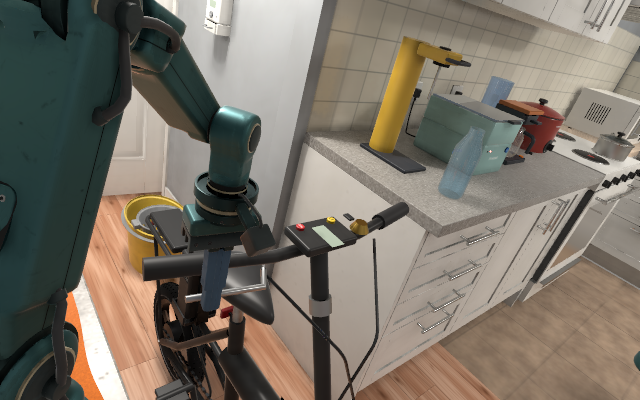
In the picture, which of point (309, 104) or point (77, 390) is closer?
point (77, 390)

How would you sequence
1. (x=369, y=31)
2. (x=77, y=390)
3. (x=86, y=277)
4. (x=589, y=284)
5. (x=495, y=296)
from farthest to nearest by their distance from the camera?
1. (x=589, y=284)
2. (x=495, y=296)
3. (x=86, y=277)
4. (x=369, y=31)
5. (x=77, y=390)

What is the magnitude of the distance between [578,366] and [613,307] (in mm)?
860

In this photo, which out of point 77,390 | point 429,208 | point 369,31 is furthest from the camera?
point 369,31

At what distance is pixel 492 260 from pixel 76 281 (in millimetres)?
1624

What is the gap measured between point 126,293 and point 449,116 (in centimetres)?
154.2

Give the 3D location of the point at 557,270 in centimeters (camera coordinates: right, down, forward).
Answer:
(147.7, 43.9, 245.9)

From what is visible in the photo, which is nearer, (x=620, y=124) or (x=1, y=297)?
(x=1, y=297)

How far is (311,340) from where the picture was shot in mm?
1561

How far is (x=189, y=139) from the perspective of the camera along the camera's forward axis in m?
2.085

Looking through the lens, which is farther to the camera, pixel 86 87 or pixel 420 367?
pixel 420 367

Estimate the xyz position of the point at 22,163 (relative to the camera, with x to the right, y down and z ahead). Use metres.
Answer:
(-0.154, -0.019, 0.204)

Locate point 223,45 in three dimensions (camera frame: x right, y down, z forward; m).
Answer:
(-0.410, -0.656, 1.679)

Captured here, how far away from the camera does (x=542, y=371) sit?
6.407 ft

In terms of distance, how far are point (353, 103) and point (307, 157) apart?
0.278 meters

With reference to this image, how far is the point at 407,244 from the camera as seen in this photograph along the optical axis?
44.49 inches

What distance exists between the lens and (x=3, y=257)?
8.12 inches

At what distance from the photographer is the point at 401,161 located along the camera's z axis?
4.408 feet

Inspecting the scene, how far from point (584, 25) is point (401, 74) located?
0.930 metres

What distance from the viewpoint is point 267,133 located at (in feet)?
4.964

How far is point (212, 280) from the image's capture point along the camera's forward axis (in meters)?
0.484

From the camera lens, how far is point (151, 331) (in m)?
1.614

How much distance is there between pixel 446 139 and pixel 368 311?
68.4 cm
